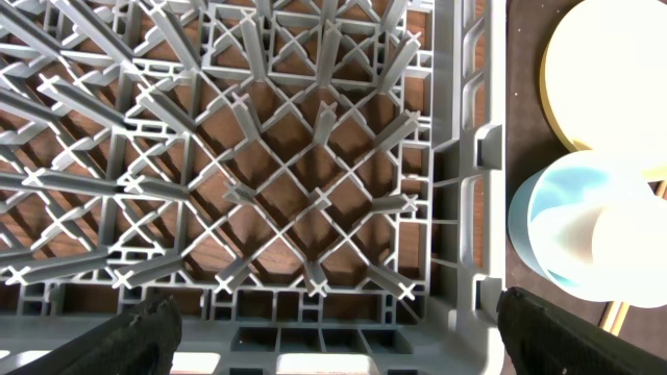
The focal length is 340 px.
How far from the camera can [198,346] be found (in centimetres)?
21.7

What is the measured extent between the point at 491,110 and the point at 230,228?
21.2 cm

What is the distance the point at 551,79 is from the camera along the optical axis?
314 mm

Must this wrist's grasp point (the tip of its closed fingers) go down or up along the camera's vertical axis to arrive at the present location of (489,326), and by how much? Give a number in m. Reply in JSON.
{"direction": "down", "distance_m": 0.051}

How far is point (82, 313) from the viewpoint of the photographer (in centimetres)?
25.7

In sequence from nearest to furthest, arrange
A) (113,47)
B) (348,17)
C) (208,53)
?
1. (113,47)
2. (208,53)
3. (348,17)

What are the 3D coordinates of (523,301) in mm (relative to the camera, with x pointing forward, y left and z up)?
(82, -46, -28)

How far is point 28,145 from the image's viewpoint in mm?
269

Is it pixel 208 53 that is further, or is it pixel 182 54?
pixel 208 53

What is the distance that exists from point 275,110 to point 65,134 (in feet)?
0.541

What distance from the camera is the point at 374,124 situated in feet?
0.977

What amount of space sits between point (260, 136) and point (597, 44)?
1.096 ft

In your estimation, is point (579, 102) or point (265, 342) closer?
point (265, 342)

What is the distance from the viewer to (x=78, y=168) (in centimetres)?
26.4

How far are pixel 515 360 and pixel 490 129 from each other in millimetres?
168

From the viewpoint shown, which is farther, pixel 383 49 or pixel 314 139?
pixel 383 49

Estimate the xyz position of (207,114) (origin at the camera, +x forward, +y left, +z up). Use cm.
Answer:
(27.5, 10.4, 6.0)

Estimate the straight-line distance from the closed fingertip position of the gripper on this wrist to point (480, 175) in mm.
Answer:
165

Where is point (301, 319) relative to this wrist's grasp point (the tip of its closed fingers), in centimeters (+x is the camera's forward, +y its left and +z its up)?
(17.6, 2.7, -7.2)

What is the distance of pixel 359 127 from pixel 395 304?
0.153 metres

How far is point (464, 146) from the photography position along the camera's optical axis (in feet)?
0.808

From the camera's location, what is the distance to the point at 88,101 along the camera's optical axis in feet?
0.714

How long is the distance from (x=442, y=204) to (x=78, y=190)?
0.267m

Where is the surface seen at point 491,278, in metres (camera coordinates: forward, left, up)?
(0.211, -0.097, -0.057)

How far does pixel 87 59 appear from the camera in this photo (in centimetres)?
26.5

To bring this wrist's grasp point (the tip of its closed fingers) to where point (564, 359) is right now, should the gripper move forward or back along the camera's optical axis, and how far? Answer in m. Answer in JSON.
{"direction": "back", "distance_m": 0.029}

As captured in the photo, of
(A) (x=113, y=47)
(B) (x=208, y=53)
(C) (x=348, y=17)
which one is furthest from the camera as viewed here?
(C) (x=348, y=17)
